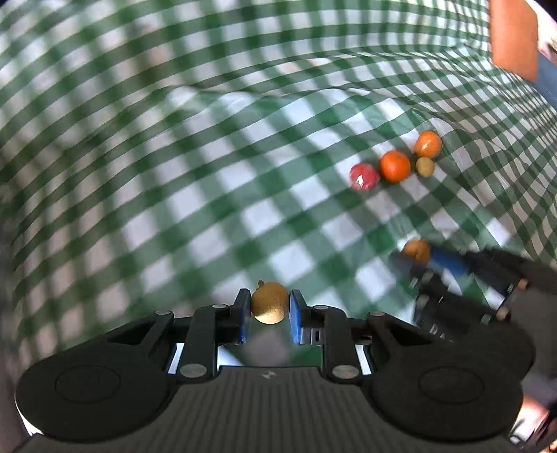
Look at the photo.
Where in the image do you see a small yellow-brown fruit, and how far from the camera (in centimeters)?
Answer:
[269, 302], 13 centimeters
